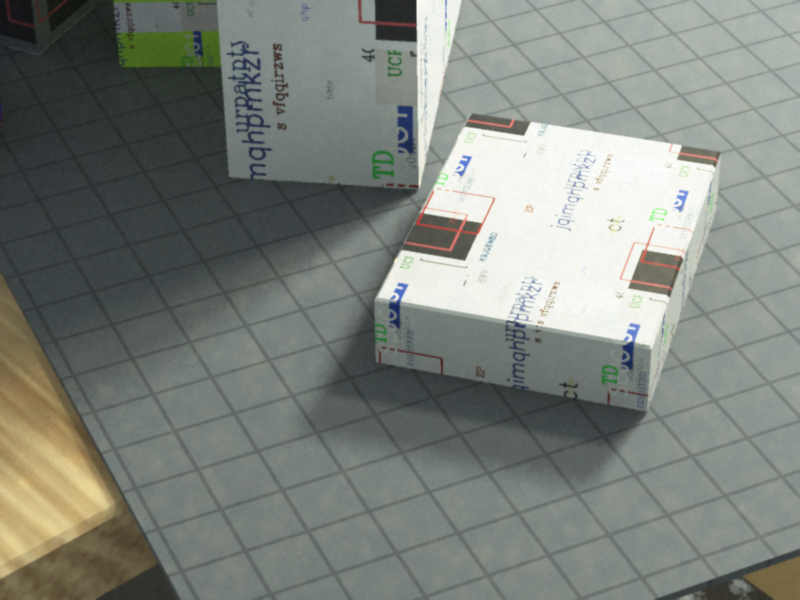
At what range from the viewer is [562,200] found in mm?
651

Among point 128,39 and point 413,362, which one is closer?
point 413,362

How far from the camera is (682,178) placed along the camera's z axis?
65.8 centimetres

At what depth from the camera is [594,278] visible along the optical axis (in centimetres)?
62.2

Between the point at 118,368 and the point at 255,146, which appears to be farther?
the point at 255,146

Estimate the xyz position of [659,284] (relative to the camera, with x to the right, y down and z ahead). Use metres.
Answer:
(0.068, -0.004, 0.620)

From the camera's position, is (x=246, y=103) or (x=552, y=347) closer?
(x=552, y=347)

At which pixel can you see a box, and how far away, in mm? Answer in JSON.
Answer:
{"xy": [550, 261], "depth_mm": 628}

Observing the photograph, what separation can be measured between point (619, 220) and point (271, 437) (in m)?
0.12

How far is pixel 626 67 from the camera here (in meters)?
0.75

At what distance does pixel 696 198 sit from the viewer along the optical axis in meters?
0.65

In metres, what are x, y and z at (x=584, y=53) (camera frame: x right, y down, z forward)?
(0.059, -0.079, 0.754)

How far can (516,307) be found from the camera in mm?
613

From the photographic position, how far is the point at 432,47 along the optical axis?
70.2 cm

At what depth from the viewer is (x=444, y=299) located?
61.6cm

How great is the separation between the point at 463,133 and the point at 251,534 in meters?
0.15

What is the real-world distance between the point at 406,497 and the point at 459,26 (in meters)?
0.23

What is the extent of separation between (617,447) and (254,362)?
101 mm
